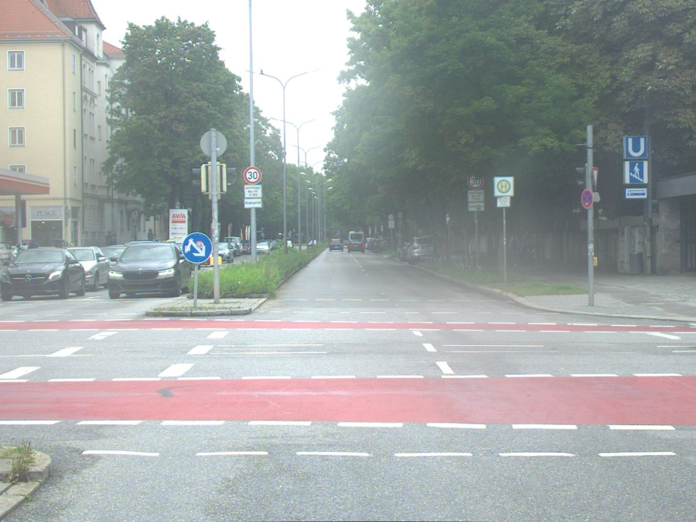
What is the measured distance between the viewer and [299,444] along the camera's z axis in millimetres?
10724

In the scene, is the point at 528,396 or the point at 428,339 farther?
the point at 428,339

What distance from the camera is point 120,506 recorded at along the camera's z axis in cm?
841

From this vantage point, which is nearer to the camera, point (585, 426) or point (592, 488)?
point (592, 488)

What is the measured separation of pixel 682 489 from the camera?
9.13 metres

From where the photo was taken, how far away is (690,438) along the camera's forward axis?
1120cm

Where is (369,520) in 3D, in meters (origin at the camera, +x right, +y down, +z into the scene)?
(0.11, 1.38, 7.99)

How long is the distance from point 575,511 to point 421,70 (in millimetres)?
39680

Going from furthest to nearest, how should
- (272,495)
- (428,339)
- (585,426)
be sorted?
1. (428,339)
2. (585,426)
3. (272,495)

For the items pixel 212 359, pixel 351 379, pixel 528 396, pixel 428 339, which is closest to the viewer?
pixel 528 396

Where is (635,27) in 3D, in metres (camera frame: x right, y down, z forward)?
(9.09, -7.34, 46.98)

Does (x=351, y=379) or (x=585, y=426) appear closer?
(x=585, y=426)

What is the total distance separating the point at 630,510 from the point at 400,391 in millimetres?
6197

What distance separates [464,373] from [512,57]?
30.2 m

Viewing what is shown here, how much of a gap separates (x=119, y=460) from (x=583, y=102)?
123 feet

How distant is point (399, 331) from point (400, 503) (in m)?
14.6

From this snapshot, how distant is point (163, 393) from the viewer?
14434mm

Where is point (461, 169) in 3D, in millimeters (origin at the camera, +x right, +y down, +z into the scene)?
(4230, -3364, 55471)

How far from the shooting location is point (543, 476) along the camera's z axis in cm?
936

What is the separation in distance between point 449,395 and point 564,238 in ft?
195

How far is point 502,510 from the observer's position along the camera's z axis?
829cm

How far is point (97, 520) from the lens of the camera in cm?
797

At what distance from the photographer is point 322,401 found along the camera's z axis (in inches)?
541
